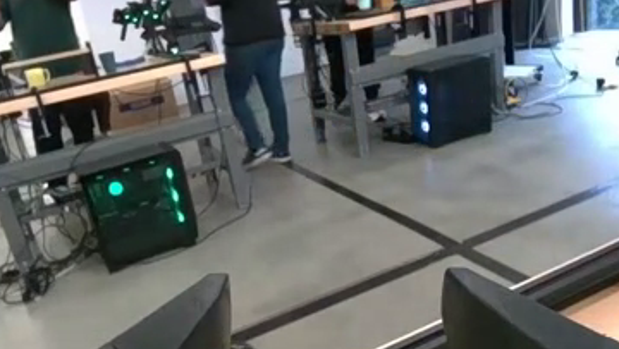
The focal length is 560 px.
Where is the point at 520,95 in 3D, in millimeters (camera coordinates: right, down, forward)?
(1605, -602, 4366)

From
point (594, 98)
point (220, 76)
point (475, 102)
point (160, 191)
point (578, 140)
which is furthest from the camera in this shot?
point (594, 98)

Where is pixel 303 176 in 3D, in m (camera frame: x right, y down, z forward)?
(-0.042, 0.013, 3.391)

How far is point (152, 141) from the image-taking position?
2.563 m

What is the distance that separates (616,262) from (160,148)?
234.1 centimetres

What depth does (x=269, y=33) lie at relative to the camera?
10.027 ft

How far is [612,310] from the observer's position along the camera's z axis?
0.401 m

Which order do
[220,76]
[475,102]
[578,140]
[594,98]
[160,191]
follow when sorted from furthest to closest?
[594,98], [475,102], [578,140], [220,76], [160,191]

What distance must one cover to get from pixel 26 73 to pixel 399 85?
228.0 centimetres

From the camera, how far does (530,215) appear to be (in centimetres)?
246.4

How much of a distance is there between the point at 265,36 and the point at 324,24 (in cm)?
52.5

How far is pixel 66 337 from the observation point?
79.63 inches

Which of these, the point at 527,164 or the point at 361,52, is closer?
the point at 527,164

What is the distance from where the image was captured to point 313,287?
2135 mm

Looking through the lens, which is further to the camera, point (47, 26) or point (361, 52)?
point (361, 52)

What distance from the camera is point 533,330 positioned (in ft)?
0.253

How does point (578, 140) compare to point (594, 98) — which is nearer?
point (578, 140)

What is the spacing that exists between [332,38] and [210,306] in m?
3.645

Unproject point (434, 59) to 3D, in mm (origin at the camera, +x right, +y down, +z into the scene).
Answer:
(766, -711, 3522)

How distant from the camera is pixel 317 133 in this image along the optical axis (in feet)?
13.868

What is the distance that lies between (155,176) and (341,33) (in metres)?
1.468

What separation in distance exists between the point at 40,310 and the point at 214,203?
45.16 inches

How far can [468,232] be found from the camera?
94.55 inches
